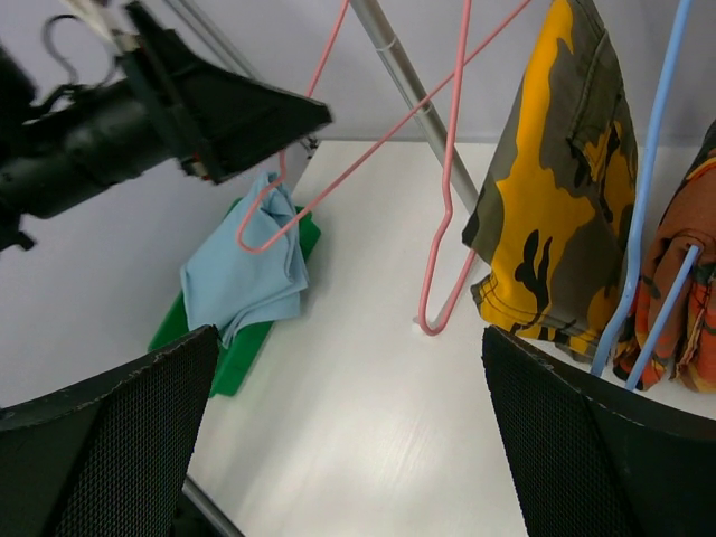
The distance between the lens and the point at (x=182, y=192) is 85.8 centimeters.
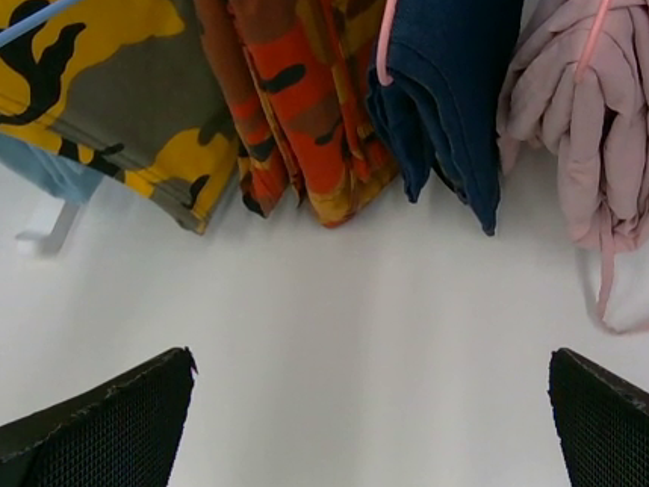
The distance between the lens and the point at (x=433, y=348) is 46.9 centimeters.
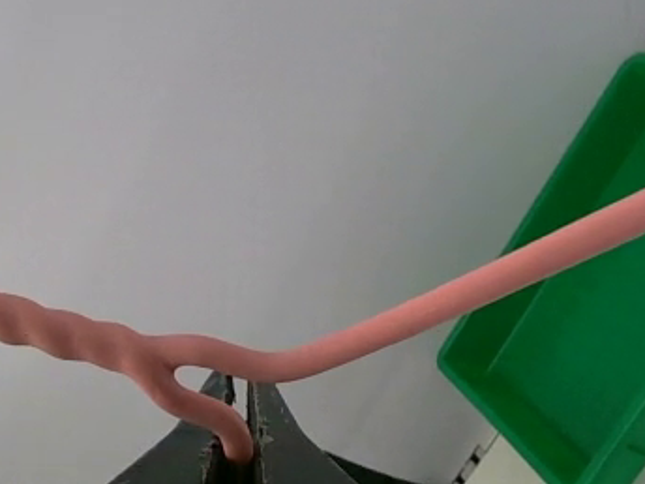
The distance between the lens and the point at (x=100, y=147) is 62.5 centimeters.
